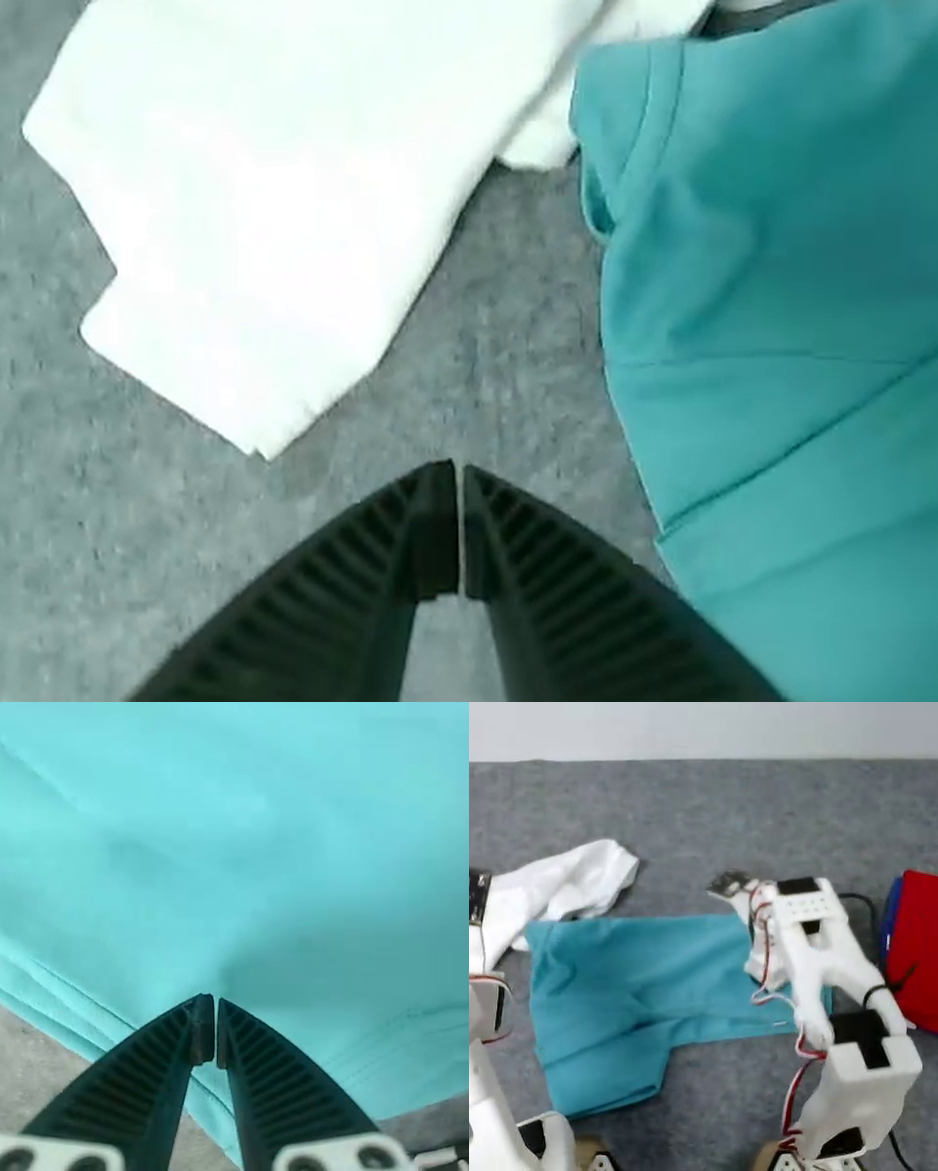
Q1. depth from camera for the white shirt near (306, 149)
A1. Around 10.4 inches.

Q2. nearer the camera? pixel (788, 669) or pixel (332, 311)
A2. Pixel (788, 669) is closer.

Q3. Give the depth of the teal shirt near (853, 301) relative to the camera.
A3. Depth: 9.2 inches.

